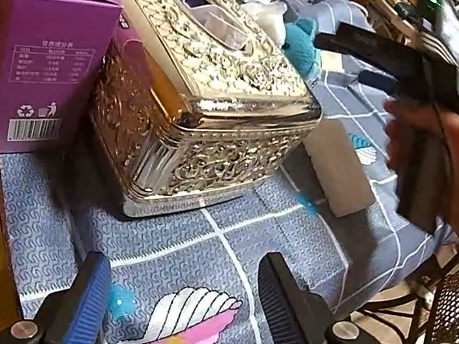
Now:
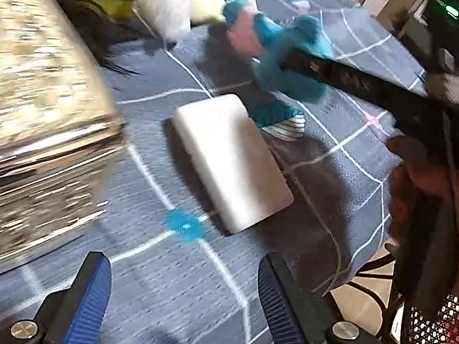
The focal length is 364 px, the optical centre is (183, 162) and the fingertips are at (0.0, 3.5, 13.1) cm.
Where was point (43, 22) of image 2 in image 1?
[263, 34]
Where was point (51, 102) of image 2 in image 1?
[291, 84]
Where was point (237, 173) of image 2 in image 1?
[343, 174]
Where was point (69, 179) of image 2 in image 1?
[290, 135]
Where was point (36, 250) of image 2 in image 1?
[216, 196]
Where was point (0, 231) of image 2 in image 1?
[238, 162]
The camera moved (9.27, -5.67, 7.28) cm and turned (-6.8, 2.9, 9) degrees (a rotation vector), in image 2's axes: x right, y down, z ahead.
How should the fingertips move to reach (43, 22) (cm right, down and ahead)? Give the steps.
In image 1: (263, 34)
Lens distortion: too large to triangulate
Depth: about 15.2 cm
Right of the camera: about -6.6 cm
Down from the camera: about -6.6 cm
From the fingertips = (right, down, depth) - fingertips = (-6.6, -6.6, 15.2) - (0.0, 3.5, 13.1) = (-6.6, -10.1, 2.1) cm
Between the fingers? no
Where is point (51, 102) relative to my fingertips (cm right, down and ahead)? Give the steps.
In image 1: (291, 84)
Lens distortion: small
Without the rotation = (291, 84) rotated by (6.8, -2.9, -9) degrees = (258, 24)
Parallax in x = 258 - 51 = 207 px
Pixels from centre = 258 - 183 = 75 px
Depth = (focal length * move right - pixels from centre * move ahead) / parallax = (364 * 9.27 - 75 * 7.28) / 207 = (3374.28 - 546) / 207 = 2828.28 / 207 = 13.7 cm
Right of the camera: about -5.2 cm
Down from the camera: about -2.4 cm
From the fingertips = (right, down, depth) - fingertips = (-5.2, -2.4, 13.7) - (0.0, 3.5, 13.1) = (-5.2, -5.9, 0.6) cm
Between the fingers? no
